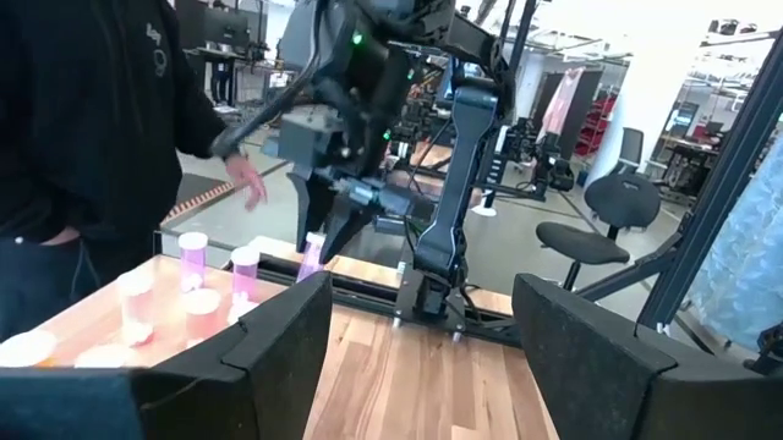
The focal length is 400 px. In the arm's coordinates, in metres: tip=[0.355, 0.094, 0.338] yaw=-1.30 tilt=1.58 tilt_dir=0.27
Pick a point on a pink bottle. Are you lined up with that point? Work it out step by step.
Pink bottle: pixel (311, 254)
Going straight down, the gripper lands: below the image
Offset right in the image ≈ -0.076 m
Offset up in the image ≈ 0.287 m
Image right, in the arm's axes = (cos(yaw), sin(yaw)) = (cos(-1.30), sin(-1.30)) = (0.267, -0.964)
Image up, in the arm's axes = (-sin(yaw), cos(yaw)) = (0.964, 0.267)
Move = offset right × image right + offset up × image up = -0.076 × (0.267, -0.964) + 0.287 × (0.964, 0.267) = (0.256, 0.150) m
New position = tip + move = (0.355, 0.094) + (0.256, 0.150) = (0.611, 0.244) m
Distance to move = √(0.256² + 0.150²) = 0.297 m
Lined up (within 0.02 m)? 0.297 ≥ 0.02, so no
